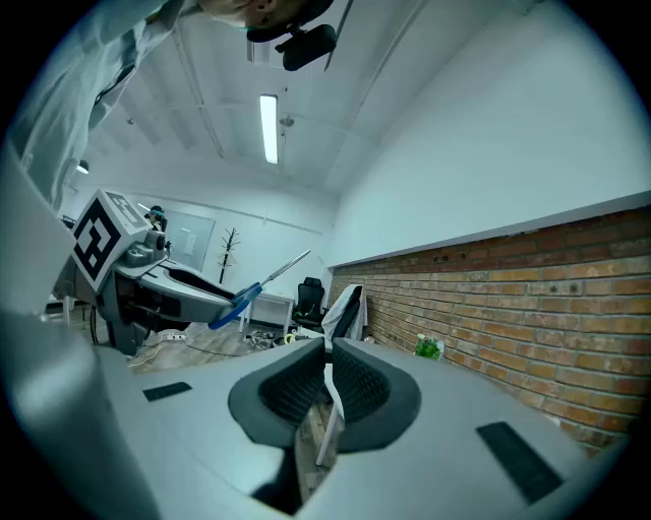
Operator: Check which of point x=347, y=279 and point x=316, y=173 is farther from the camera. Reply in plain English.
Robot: Between point x=316, y=173 and point x=347, y=279, the one that lies farther from the camera is point x=316, y=173.
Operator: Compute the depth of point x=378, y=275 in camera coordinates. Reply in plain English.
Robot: The distance between the camera and point x=378, y=275 comes out to 1.46 meters.
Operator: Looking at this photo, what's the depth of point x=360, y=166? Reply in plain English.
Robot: Point x=360, y=166 sits 2.47 meters from the camera.
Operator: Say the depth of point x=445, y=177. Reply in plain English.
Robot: Measured from the camera, point x=445, y=177 is 0.70 meters away.
